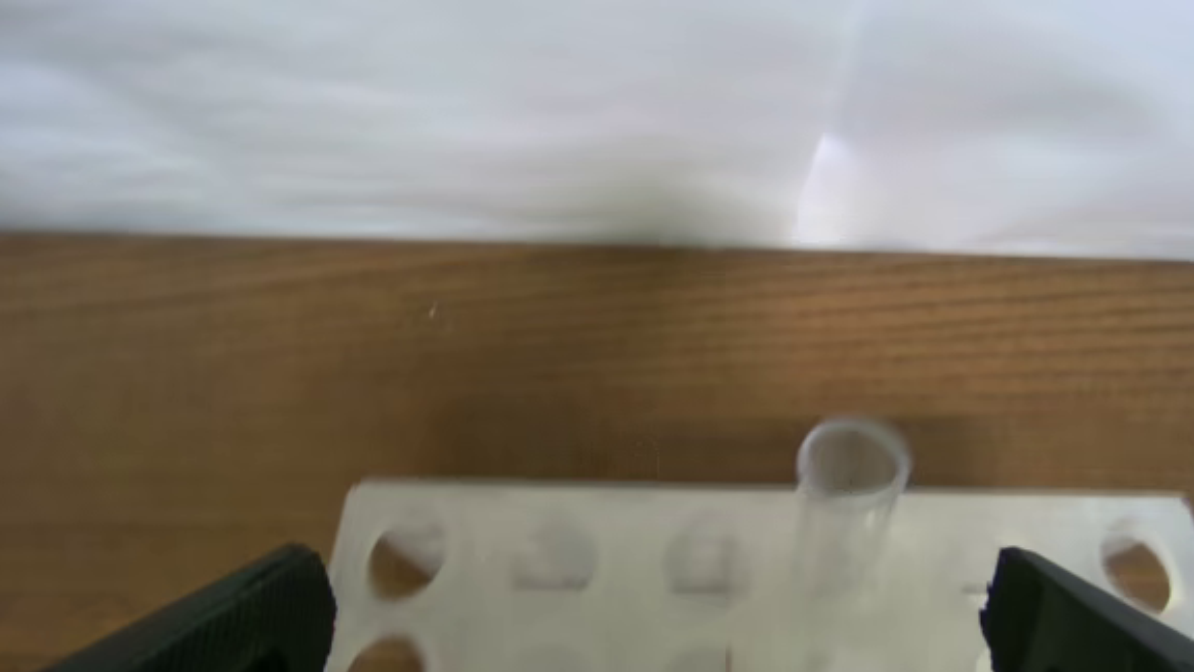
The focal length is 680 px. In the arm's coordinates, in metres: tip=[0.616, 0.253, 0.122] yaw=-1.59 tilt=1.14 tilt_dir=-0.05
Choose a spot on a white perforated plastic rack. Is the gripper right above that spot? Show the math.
White perforated plastic rack: pixel (610, 625)
Spot straight below the gripper: (664, 635)
Error right in the picture ≈ -0.011 m
Error up in the picture ≈ 0.002 m
Picture right, in the arm's axes = (cos(yaw), sin(yaw)) = (cos(-1.59), sin(-1.59)) = (-0.019, -1.000)
Picture up, in the arm's axes = (-sin(yaw), cos(yaw)) = (1.000, -0.019)
Move = error right × picture right + error up × picture up = -0.011 × (-0.019, -1.000) + 0.002 × (1.000, -0.019) = (0.002, 0.011) m
Goal = tip + move = (0.616, 0.253) + (0.002, 0.011) = (0.618, 0.264) m
Distance to move = √(0.002² + 0.011²) = 0.011 m
Lined up (within 0.02 m)? 0.011 < 0.02, so yes
